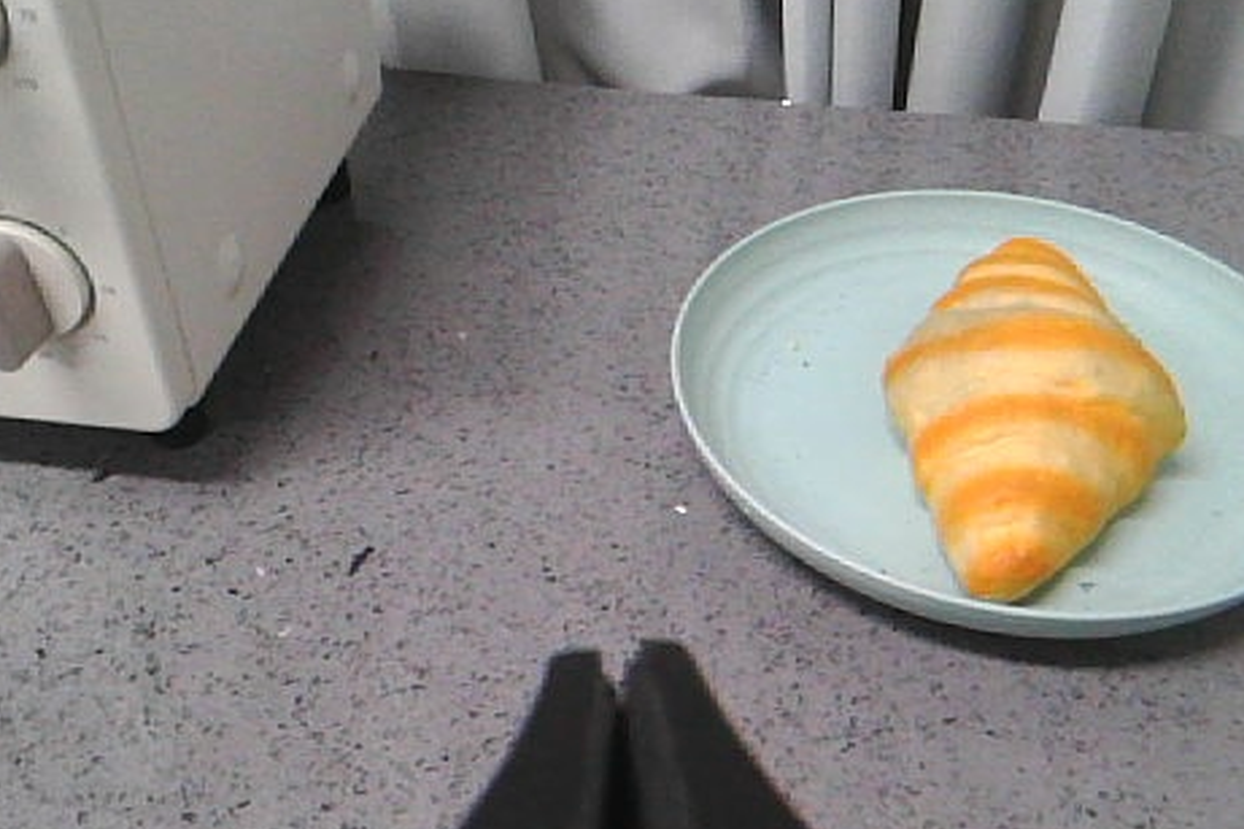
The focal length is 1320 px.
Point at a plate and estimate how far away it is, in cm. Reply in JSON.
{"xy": [794, 319], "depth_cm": 45.8}
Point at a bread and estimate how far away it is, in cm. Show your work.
Location: (1040, 417)
Edge pixels: (928, 316), (1105, 527)
Apparent span = sqrt((1105 - 928)**2 + (527 - 316)**2) = 275 px
Real span ~ 7.9 cm
Depth = focal length * real span / apparent span = 1320 * 7.9 / 275 = 37.9 cm
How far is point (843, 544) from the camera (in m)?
0.374
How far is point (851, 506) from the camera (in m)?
0.387
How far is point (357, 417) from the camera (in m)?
0.425
